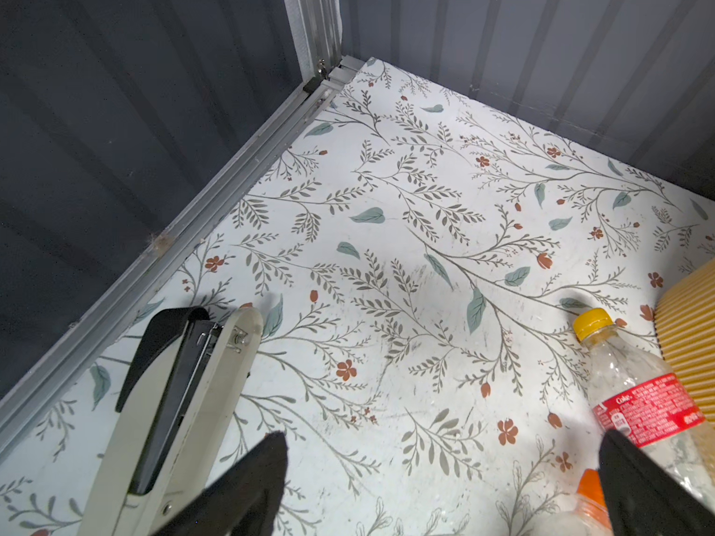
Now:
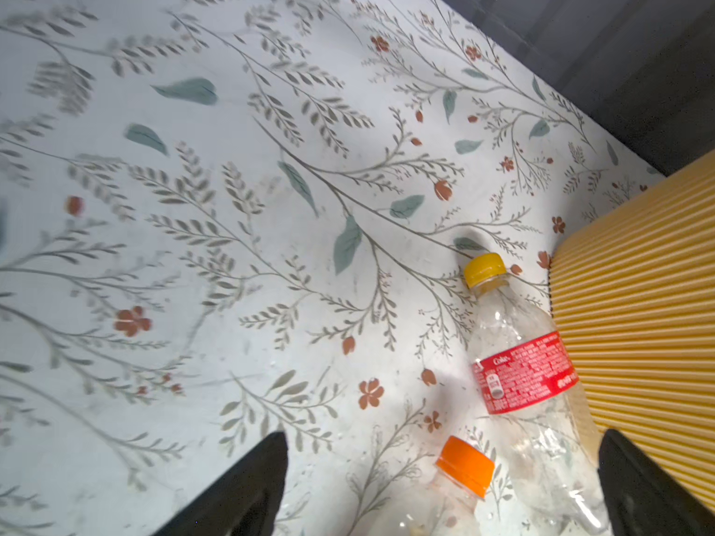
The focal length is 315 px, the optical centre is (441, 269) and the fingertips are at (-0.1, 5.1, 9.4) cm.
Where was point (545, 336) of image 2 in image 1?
[663, 376]
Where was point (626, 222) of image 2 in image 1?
out of view
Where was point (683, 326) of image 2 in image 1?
out of view
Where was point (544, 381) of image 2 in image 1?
[669, 417]
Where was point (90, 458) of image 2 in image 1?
[327, 465]
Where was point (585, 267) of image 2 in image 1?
[691, 314]
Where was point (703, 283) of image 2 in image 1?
out of view
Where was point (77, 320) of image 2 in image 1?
[317, 369]
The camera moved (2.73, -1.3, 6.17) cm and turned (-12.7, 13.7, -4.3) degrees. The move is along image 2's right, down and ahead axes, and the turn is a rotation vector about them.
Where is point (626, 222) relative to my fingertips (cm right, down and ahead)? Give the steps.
Same point in image 1: out of view, so can't triangulate
Estimated depth: about 21.5 cm
Right of the camera: about 12.6 cm
Down from the camera: about -3.0 cm
Offset = (right, down, depth) - fingertips = (12.6, -3.0, 21.5) - (-0.1, 5.1, 9.4) = (12.7, -8.1, 12.1) cm
Between the fingers? no
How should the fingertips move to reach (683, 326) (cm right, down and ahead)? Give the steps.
Same point in image 1: out of view, so can't triangulate
Estimated depth: about 16.6 cm
Right of the camera: about 12.7 cm
Down from the camera: about 2.8 cm
Offset = (right, down, depth) - fingertips = (12.7, 2.8, 16.6) - (-0.1, 5.1, 9.4) = (12.8, -2.3, 7.2) cm
Between the fingers? no
